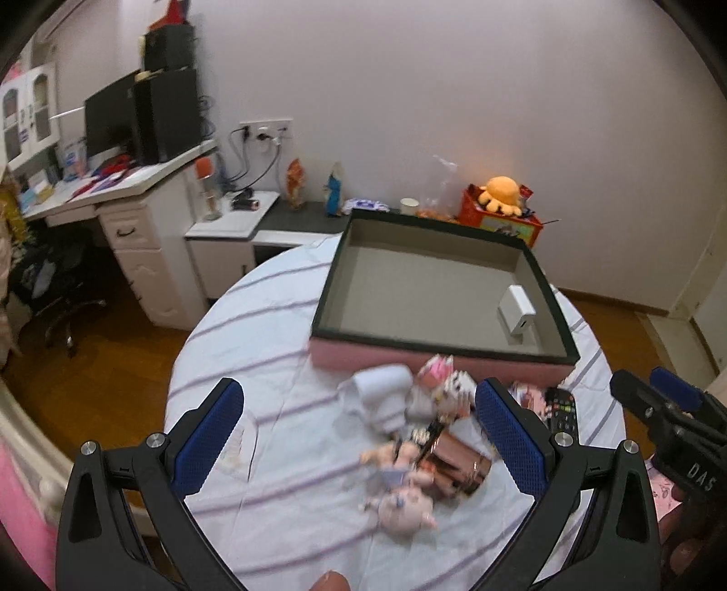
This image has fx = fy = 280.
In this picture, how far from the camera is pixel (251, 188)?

approximately 115 cm

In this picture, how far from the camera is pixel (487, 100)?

approximately 82 cm

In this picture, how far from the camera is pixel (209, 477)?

approximately 18 cm

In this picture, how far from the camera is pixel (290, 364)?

approximately 27 cm

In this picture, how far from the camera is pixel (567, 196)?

approximately 104 cm

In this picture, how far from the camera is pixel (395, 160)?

approximately 107 cm

